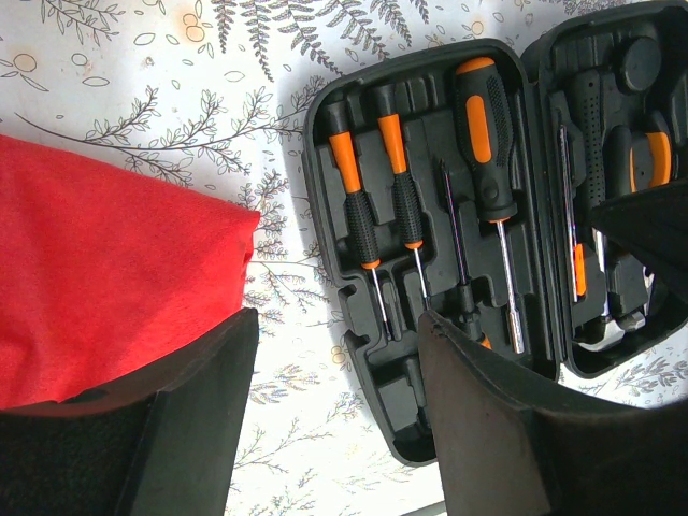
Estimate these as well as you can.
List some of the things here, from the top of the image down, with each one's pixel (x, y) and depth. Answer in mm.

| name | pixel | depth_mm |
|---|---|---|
| orange and black screwdriver | [485, 134] | 245 |
| orange and black screwdriver | [406, 206] | 245 |
| orange and black screwdriver | [359, 217] | 235 |
| red cloth | [106, 272] | 197 |
| orange and black screwdriver | [469, 321] | 276 |
| black plastic tool case | [388, 373] | 275 |

